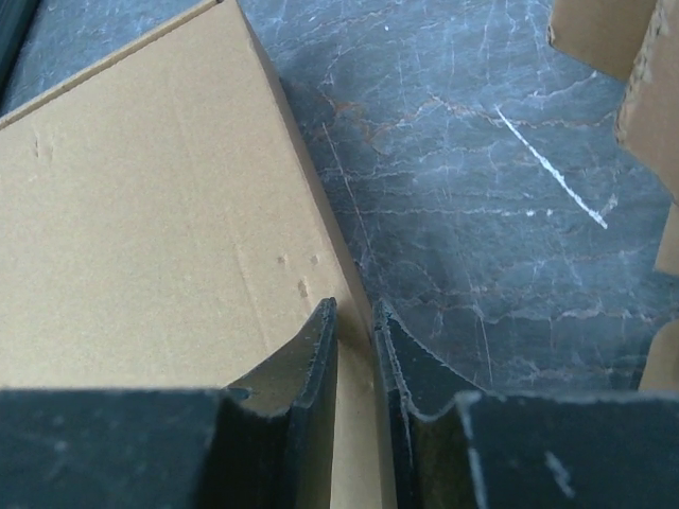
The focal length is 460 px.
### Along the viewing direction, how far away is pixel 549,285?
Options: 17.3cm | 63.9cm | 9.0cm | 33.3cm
17.3cm

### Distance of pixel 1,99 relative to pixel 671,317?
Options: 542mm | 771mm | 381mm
542mm

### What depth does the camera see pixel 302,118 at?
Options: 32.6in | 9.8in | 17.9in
9.8in

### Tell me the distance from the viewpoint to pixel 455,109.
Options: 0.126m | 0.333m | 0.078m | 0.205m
0.205m

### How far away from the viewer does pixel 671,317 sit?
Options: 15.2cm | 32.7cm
15.2cm

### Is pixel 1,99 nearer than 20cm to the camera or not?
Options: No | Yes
No

